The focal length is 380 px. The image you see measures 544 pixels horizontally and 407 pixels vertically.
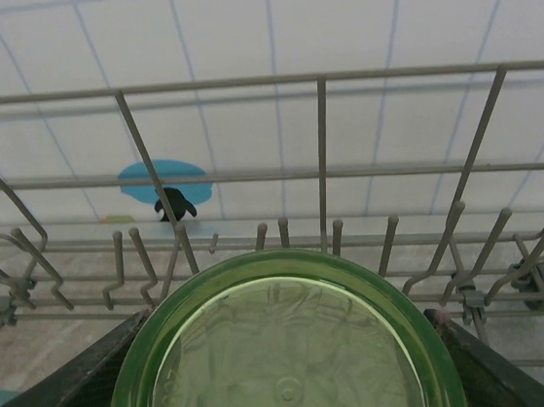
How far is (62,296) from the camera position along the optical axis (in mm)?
297

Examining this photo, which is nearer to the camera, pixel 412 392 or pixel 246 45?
pixel 412 392

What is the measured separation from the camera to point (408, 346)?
82 millimetres

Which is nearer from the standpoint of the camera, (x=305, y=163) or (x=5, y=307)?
(x=5, y=307)

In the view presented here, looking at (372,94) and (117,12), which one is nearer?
(117,12)

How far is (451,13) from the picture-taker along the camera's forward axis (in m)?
0.23

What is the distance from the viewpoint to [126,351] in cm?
7.9

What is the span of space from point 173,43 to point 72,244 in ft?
0.71

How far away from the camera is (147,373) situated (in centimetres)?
7.9

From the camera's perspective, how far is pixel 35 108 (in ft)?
0.99

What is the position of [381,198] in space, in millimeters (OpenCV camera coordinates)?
(100, -5, 345)

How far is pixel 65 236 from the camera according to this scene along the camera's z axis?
0.37m

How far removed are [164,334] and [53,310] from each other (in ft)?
0.90

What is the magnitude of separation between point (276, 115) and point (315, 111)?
30 mm

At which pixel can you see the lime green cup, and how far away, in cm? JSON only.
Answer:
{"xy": [290, 350], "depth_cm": 8.4}

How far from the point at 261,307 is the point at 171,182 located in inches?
10.89

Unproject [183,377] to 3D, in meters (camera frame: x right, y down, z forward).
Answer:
(-0.019, 0.037, 0.081)

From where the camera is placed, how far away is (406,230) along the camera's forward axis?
0.33 meters
